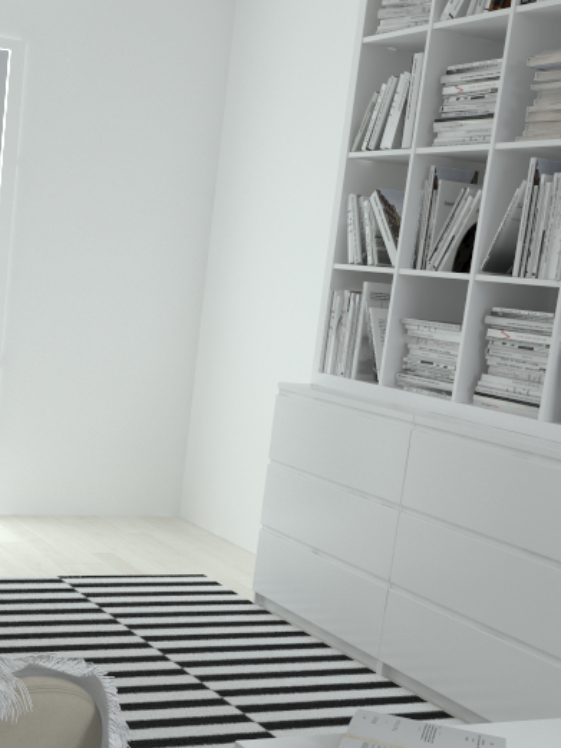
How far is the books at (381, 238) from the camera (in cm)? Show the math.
Edge pixels: (375, 194), (376, 265)
True size ≈ 23.8 cm
Apparent size = √((376 − 375)² + (265 − 194)²) = 71 px
Focal length ≈ 1270 px
Depth = focal length × true size / apparent size = 1270 × 23.8 / 71 = 425.7 cm
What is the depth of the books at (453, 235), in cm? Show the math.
Edge pixels: (477, 188), (443, 271)
True size ≈ 27.9 cm
Apparent size = √((477 − 443)² + (271 − 188)²) = 90 px
Depth = focal length × true size / apparent size = 1270 × 27.9 / 90 = 393.7 cm
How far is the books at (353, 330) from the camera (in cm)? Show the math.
Edge pixels: (358, 294), (346, 377)
True size ≈ 29.2 cm
Apparent size = √((358 − 346)² + (377 − 294)²) = 84 px
Depth = focal length × true size / apparent size = 1270 × 29.2 / 84 = 441.5 cm
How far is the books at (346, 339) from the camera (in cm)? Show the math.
Edge pixels: (355, 292), (338, 375)
True size ≈ 29.9 cm
Apparent size = √((355 − 338)² + (375 − 292)²) = 85 px
Depth = focal length × true size / apparent size = 1270 × 29.9 / 85 = 446.7 cm
